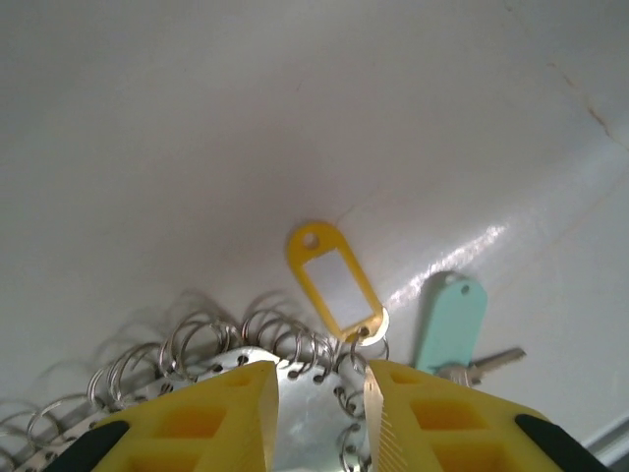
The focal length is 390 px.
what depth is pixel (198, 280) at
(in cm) 13.7 cm
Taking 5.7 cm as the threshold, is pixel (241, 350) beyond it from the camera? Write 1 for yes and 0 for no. 1
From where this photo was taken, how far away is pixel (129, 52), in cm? 12.2 cm
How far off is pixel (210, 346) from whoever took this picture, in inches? 5.6 in
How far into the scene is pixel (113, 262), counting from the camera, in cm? 13.3 cm
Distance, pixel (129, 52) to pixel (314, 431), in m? 0.151 m
